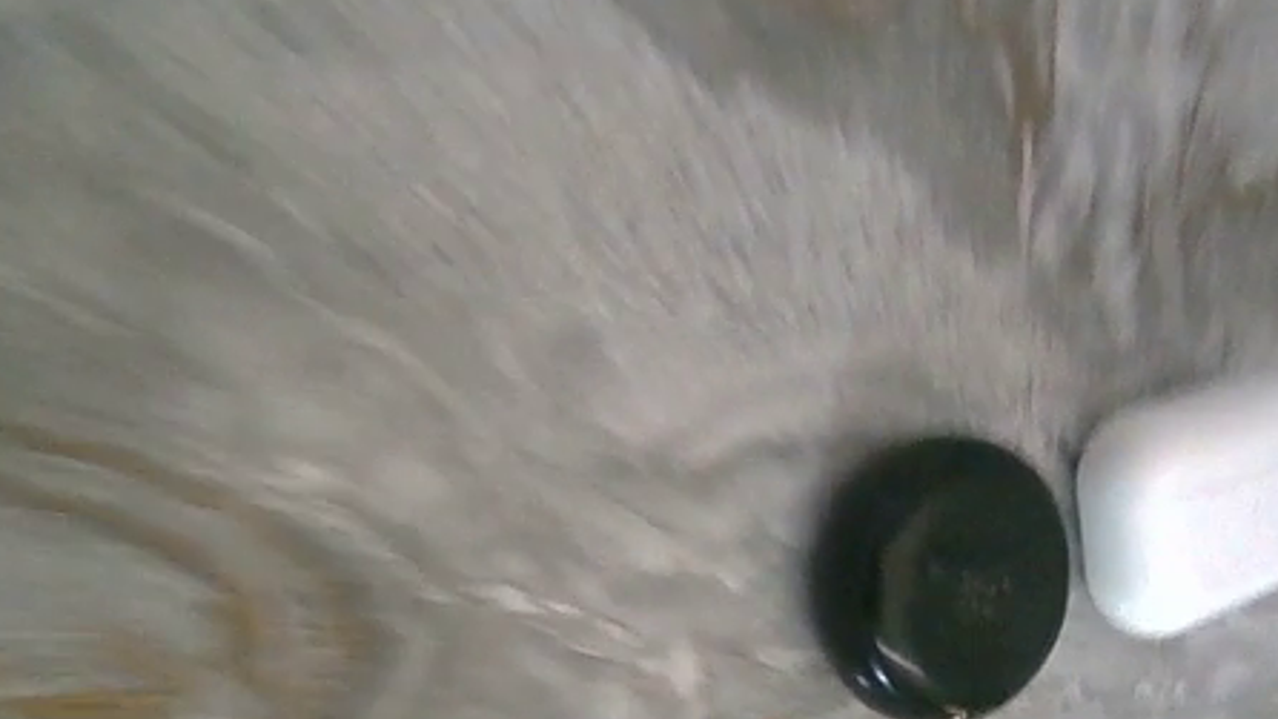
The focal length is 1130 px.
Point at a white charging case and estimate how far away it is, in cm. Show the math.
Location: (1204, 482)
Opposite edges: (1175, 398), (1234, 607)
Span in the image = √((1234 − 1175)² + (607 − 398)²) = 217 px
True span ≈ 4.2 cm
Depth = focal length × true span / span in the image = 1130 × 4.2 / 217 = 21.9 cm
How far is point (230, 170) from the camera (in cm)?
14.1
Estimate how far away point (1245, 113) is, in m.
0.232
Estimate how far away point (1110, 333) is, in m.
0.220
